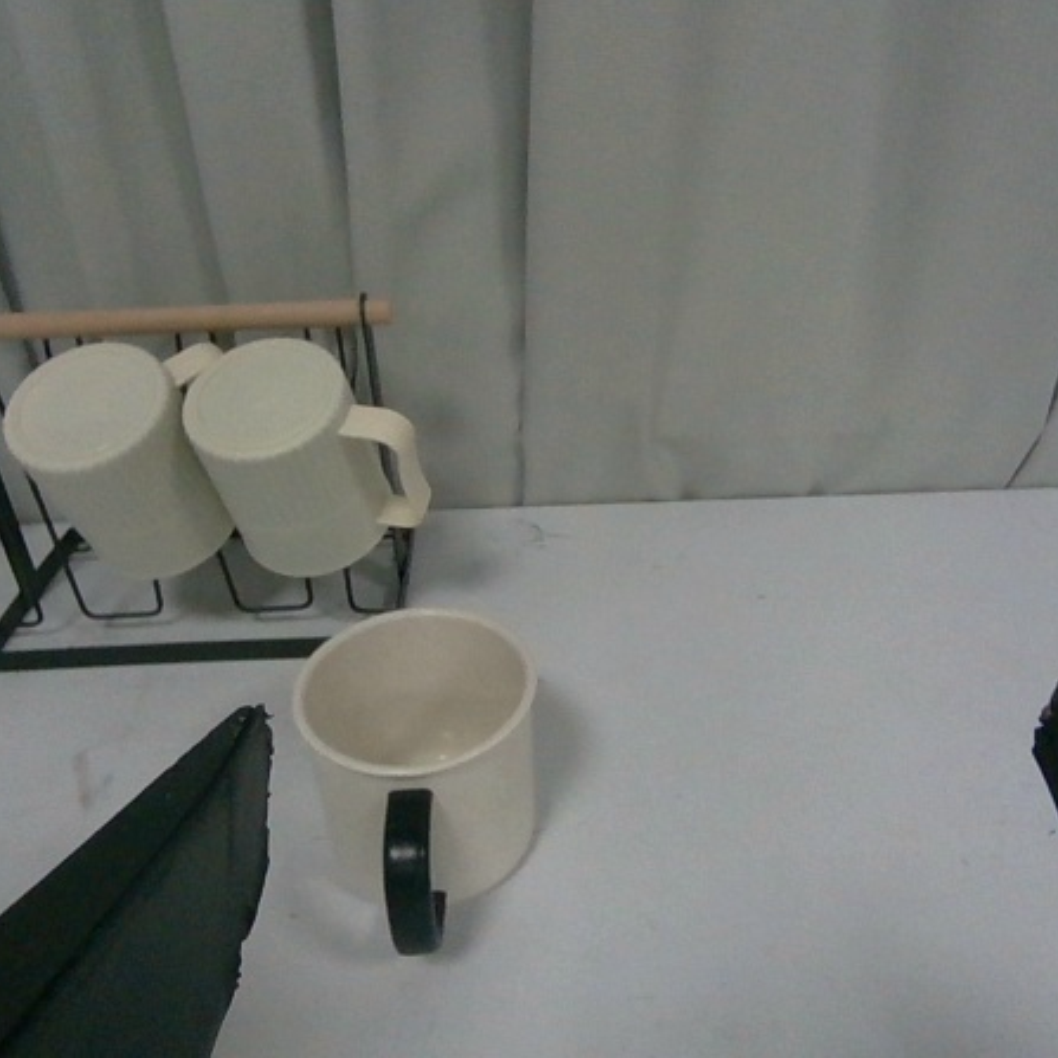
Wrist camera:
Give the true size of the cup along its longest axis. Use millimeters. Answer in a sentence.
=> Tip to tip, the cup measures about 118 millimetres.
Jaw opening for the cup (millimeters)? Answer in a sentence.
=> Edge to edge, the cup spans 80 millimetres.
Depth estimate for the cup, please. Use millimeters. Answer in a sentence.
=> In camera coordinates, the cup has a depth of 440 millimetres.
